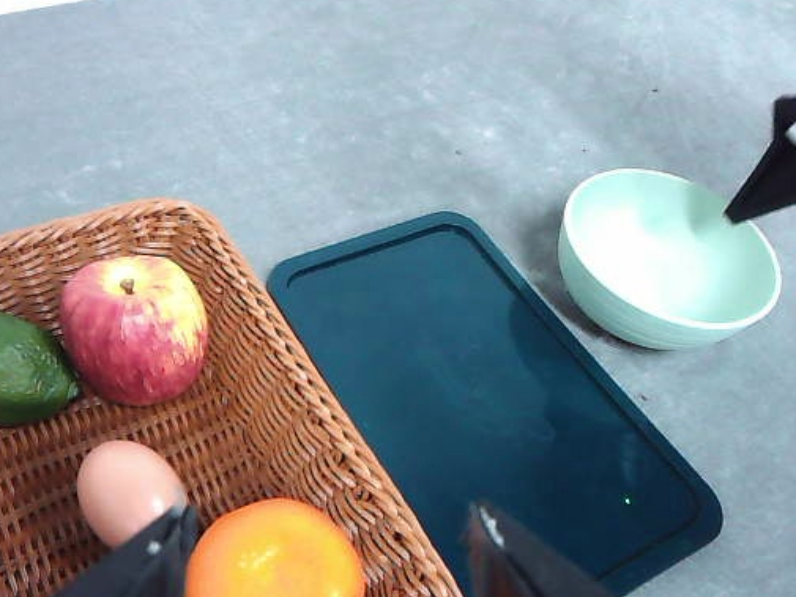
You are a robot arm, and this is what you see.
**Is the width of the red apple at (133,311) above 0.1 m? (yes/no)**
no

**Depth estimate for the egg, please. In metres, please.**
0.319 m

